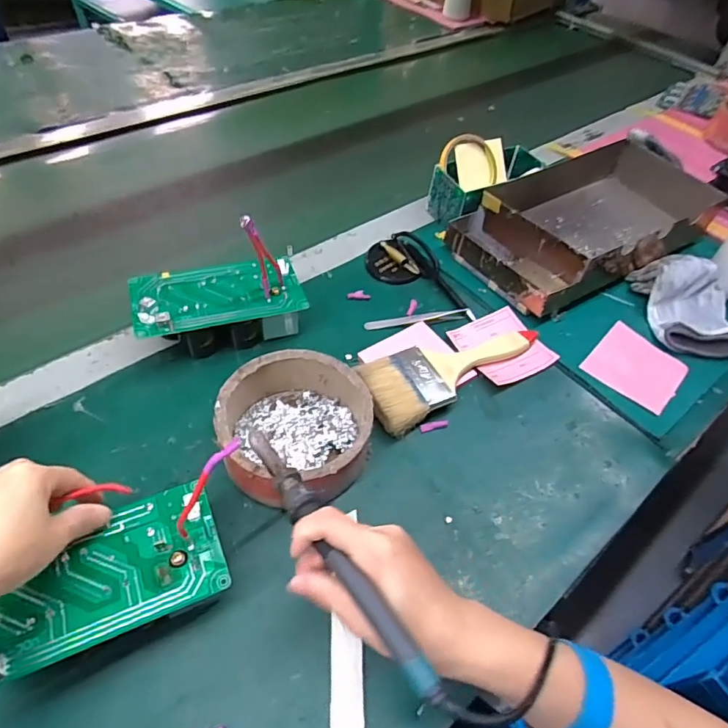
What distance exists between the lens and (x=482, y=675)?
0.265 meters

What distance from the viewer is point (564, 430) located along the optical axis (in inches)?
18.45

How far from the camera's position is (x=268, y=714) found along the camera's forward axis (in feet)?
1.041

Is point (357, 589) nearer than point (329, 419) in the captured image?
Yes

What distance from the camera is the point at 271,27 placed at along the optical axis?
108.6cm

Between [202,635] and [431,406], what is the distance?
0.816ft

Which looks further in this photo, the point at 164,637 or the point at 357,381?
the point at 357,381

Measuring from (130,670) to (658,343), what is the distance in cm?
55.6

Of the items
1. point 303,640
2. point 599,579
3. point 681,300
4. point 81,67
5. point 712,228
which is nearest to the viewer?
point 303,640

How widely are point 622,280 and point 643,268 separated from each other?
29mm

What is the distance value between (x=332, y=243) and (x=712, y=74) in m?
0.940

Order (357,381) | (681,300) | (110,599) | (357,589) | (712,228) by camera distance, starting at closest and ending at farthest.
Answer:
(357,589) → (110,599) → (357,381) → (681,300) → (712,228)

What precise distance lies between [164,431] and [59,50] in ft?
2.927

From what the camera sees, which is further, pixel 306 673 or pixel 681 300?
pixel 681 300

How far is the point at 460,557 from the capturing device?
390 mm

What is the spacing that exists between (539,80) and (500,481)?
914 mm

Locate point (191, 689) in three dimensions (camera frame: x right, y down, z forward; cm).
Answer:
(-10.8, 20.5, 32.0)

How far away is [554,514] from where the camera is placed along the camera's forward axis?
0.411m

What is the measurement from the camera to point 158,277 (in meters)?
0.483

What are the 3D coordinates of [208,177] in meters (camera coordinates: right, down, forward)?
(-0.215, -0.257, 0.698)

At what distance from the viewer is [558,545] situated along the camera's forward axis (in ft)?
1.295

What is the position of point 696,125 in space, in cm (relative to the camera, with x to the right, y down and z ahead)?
(57.8, -41.6, 86.7)

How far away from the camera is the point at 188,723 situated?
0.309 meters
